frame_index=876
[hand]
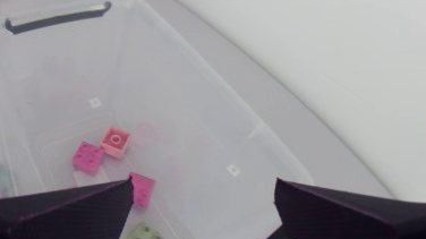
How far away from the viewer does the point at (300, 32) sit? 0.494 m
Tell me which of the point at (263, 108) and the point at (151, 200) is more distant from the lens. the point at (263, 108)
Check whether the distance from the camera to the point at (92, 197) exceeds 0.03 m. yes
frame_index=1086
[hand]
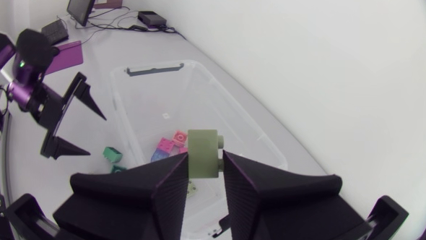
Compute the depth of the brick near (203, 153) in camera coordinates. 0.097 m
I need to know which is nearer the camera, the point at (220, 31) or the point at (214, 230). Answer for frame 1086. the point at (214, 230)
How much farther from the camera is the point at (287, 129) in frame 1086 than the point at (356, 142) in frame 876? 0.100 m
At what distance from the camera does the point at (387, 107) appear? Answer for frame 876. 0.421 m
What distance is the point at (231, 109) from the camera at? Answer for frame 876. 0.202 m
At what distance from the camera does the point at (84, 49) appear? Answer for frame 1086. 0.509 m
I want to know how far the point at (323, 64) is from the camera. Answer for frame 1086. 0.417 m
